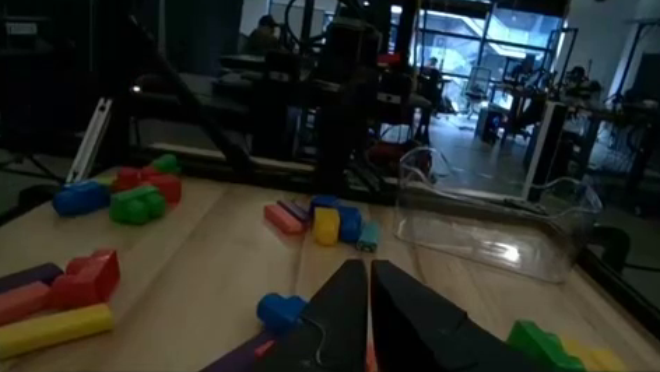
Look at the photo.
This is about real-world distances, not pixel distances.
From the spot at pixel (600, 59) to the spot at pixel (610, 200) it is 1.6 m.
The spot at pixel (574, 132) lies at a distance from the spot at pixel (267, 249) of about 5.0 m.
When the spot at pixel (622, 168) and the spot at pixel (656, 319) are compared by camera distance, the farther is the spot at pixel (622, 168).
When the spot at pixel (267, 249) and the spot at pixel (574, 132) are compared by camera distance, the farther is the spot at pixel (574, 132).
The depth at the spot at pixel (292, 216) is 0.6 m.
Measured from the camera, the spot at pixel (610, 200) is 4.8 m away.
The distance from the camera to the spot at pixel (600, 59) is 5.2 m.
